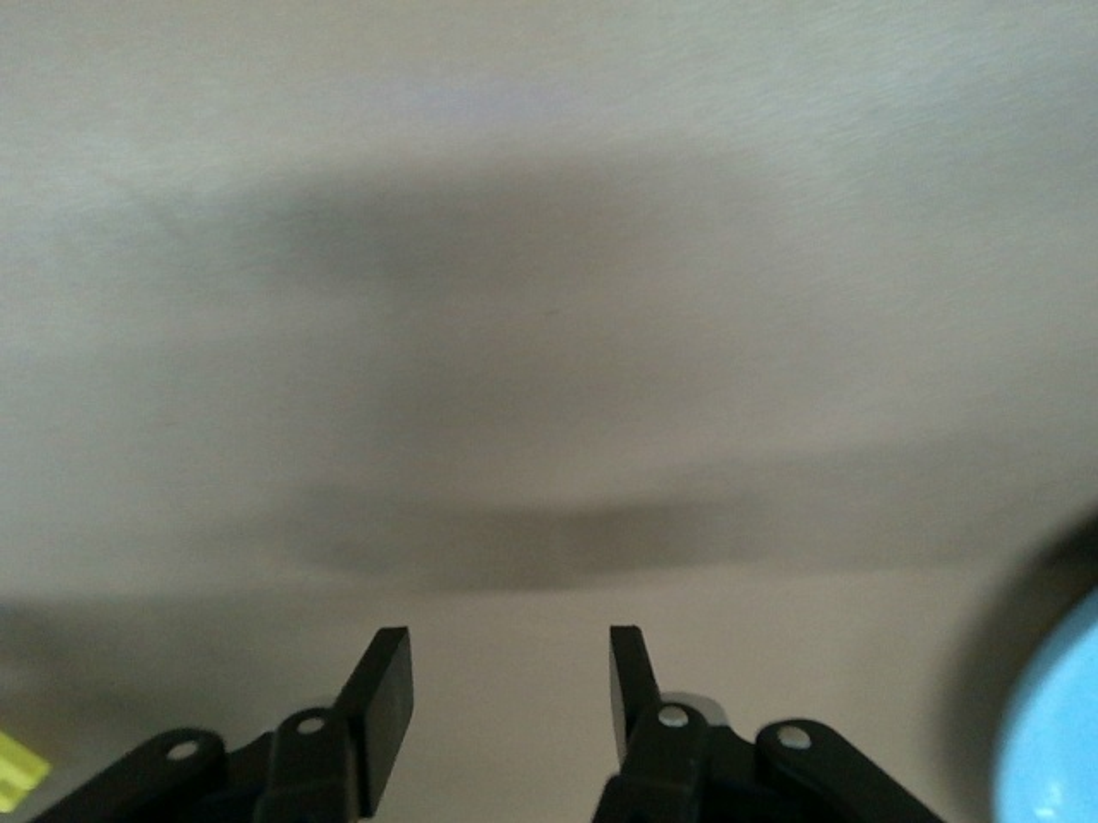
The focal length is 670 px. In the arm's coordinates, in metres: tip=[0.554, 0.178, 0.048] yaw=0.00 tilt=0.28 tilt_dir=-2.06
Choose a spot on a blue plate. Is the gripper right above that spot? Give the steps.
Blue plate: at (1062, 739)
Spot straight below the gripper: (537, 548)
Gap right in the image ~ 0.160 m
Gap up in the image ~ -0.050 m
Image right, in the arm's axes = (cos(yaw), sin(yaw)) = (cos(0.00), sin(0.00)) = (1.000, 0.000)
Image up, in the arm's axes = (-sin(yaw), cos(yaw)) = (0.000, 1.000)
Move = gap right * image right + gap up * image up = 0.160 * (1.000, 0.000) + (-0.050) * (0.000, 1.000) = (0.160, -0.050) m
Goal = tip + move = (0.554, 0.178) + (0.160, -0.050) = (0.714, 0.128) m
Length of the move = sqrt(0.160**2 + (-0.050)**2) = 0.168 m
Lined up (within 0.02 m)? 0.168 >= 0.02, so no
